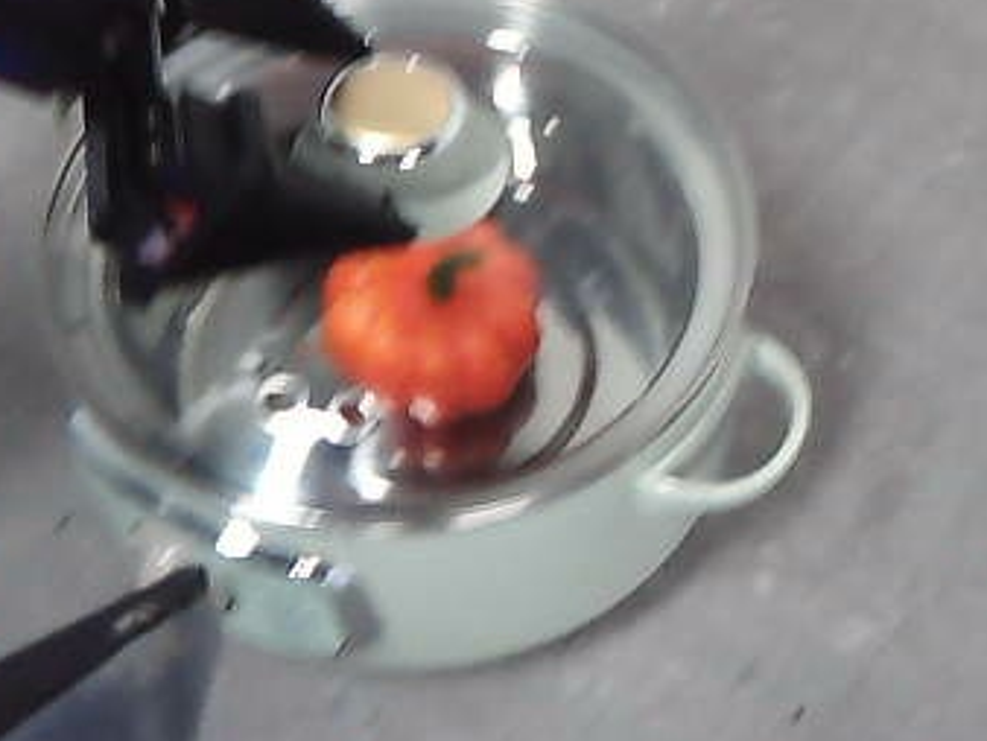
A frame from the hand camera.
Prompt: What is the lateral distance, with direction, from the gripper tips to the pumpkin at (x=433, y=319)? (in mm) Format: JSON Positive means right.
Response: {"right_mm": -88}

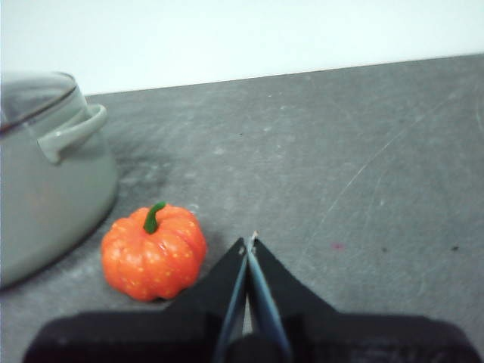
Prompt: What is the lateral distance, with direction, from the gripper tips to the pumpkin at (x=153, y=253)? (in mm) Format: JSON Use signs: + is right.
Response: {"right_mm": -69}

